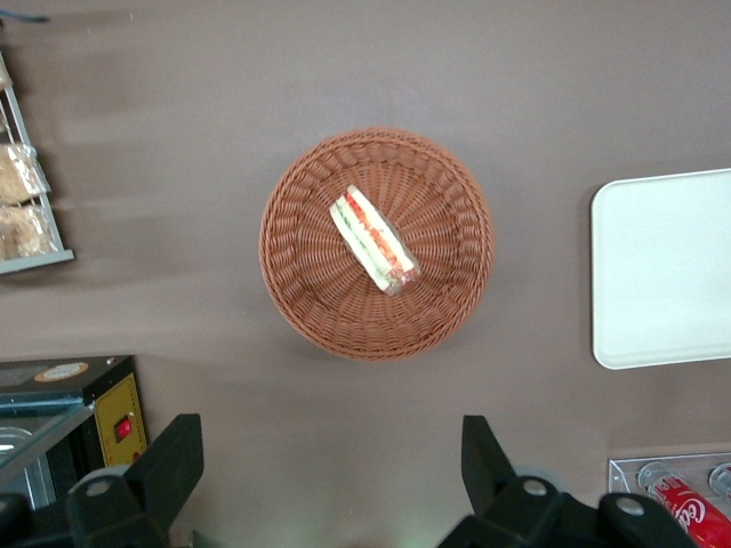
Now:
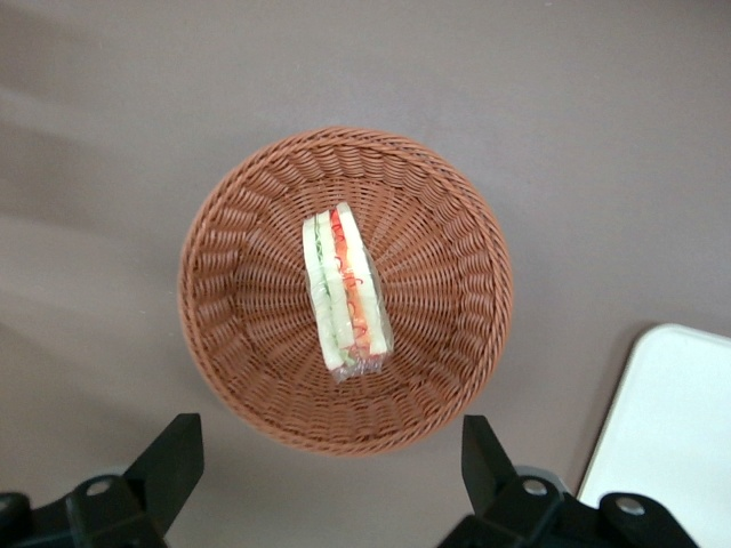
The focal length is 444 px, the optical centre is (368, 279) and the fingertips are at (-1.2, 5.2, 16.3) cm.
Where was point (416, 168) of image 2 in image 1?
[389, 144]
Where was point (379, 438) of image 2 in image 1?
[434, 333]
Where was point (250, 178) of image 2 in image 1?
[285, 193]
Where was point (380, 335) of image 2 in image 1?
[407, 258]
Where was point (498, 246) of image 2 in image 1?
[463, 174]
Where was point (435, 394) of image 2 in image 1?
[461, 290]
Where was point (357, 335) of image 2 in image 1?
[392, 263]
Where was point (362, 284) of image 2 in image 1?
[383, 232]
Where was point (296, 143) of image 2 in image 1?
[306, 159]
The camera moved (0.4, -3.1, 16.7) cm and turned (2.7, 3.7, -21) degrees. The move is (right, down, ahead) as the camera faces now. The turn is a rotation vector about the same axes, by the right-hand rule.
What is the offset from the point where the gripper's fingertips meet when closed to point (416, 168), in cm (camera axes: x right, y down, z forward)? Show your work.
In image 1: (389, 144)
Lens distortion: small, but there's too little parallax to triangulate reliably
Depth by eye ≈ 37.2 cm
Right of the camera = (x − centre x) × depth ÷ focal length = (416 − 368) × 37.2 ÷ 444 = 4.0 cm
Down from the camera = (y − centre y) × depth ÷ focal length = (168 − 279) × 37.2 ÷ 444 = -9.3 cm
From the fingertips = (right, down, depth) − fingertips = (4.0, -9.3, 37.2) − (-1.2, 5.2, 16.3) = (5.2, -14.5, 20.9) cm
Between the fingers? no
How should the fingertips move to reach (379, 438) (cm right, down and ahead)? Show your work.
In image 1: (434, 333)
Lens distortion: small
Without the rotation = (434, 333) rotated by (-2.7, -3.7, 21) degrees = (378, 369)
Parallax in y = 369 − 438 = -69 px
Pixels from centre = 369 − 279 = 90 px
Depth = (focal length × move down − pixels from centre × move ahead) ÷ parallax = (444 × (-3.1) − 90 × 16.7) ÷ (-69) = (-1376.4 − 1503) ÷ (-69) = -2879.4 ÷ (-69) = 41.7 cm
Right of the camera = (x − centre x) × depth ÷ focal length = (379 − 368) × 41.7 ÷ 444 = 1.0 cm
Down from the camera = (y − centre y) × depth ÷ focal length = (438 − 279) × 41.7 ÷ 444 = 14.9 cm
From the fingertips = (right, down, depth) − fingertips = (1.0, 14.9, 41.7) − (-1.2, 5.2, 16.3) = (2.2, 9.7, 25.4) cm
Between the fingers? no
